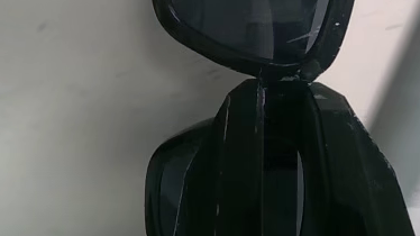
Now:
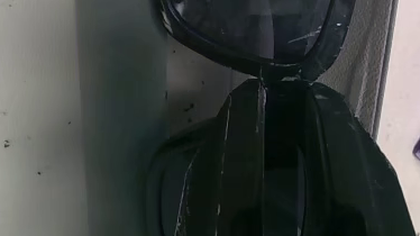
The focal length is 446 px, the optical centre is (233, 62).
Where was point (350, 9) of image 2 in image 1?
on the gripper
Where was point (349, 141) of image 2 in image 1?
on the gripper
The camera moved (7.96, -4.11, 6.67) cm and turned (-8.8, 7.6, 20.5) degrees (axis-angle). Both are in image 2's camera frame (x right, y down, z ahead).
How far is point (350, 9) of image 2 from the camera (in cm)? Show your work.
In image 1: it moves with the camera, so can't triangulate
Depth ≈ 11.0 cm
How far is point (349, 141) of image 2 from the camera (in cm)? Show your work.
In image 1: it moves with the camera, so can't triangulate
Depth ≈ 9.3 cm
